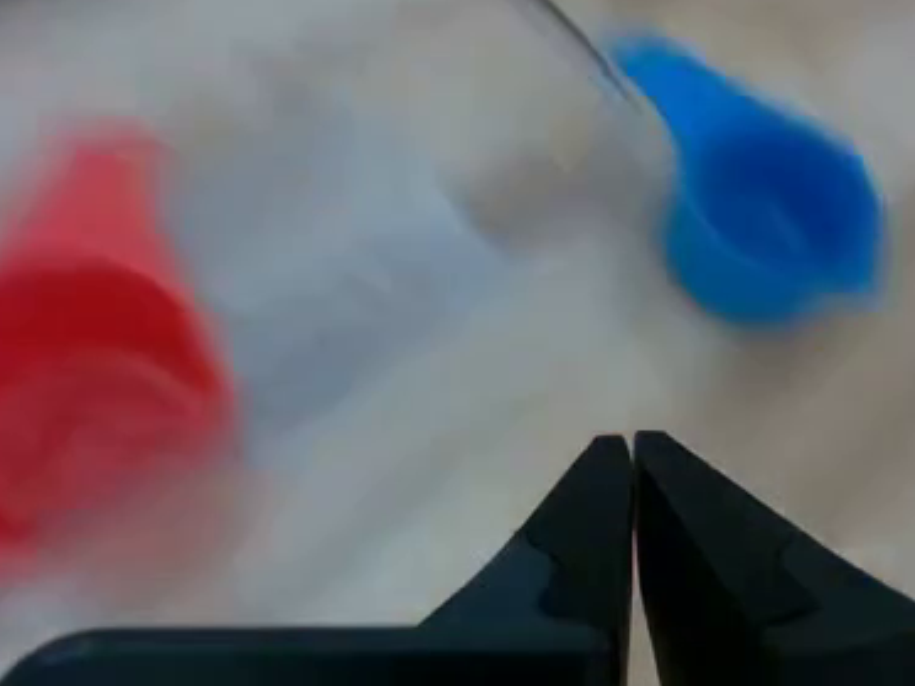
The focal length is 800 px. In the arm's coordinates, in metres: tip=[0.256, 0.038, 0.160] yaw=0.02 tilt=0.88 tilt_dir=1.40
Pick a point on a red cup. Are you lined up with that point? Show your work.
Red cup: at (52, 394)
Going straight down, the gripper lands at: (467, 645)
Offset right in the picture ≈ -0.138 m
Offset up in the picture ≈ 0.068 m
Picture right, in the arm's axes = (cos(yaw), sin(yaw)) = (cos(0.02), sin(0.02)) = (1.000, 0.020)
Picture up, in the arm's axes = (-sin(yaw), cos(yaw)) = (-0.020, 1.000)
Move = offset right × picture right + offset up × picture up = -0.138 × (1.000, 0.020) + 0.068 × (-0.020, 1.000) = (-0.139, 0.065) m
Goal = tip + move = (0.256, 0.038) + (-0.139, 0.065) = (0.117, 0.103) m
Length of the move = √((-0.139)² + 0.065²) = 0.153 m
Lined up (within 0.02 m)? 0.153 ≥ 0.02, so no
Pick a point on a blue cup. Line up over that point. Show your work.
Blue cup: at (776, 210)
Going straight down, the gripper lands at: (467, 645)
Offset right in the picture ≈ 0.121 m
Offset up in the picture ≈ 0.178 m
Picture right, in the arm's axes = (cos(yaw), sin(yaw)) = (cos(0.02), sin(0.02)) = (1.000, 0.020)
Picture up, in the arm's axes = (-sin(yaw), cos(yaw)) = (-0.020, 1.000)
Move = offset right × picture right + offset up × picture up = 0.121 × (1.000, 0.020) + 0.178 × (-0.020, 1.000) = (0.117, 0.180) m
Goal = tip + move = (0.256, 0.038) + (0.117, 0.180) = (0.373, 0.218) m
Length of the move = √(0.117² + 0.180²) = 0.215 m
Lined up already (within 0.02 m)? 0.215 ≥ 0.02, so no
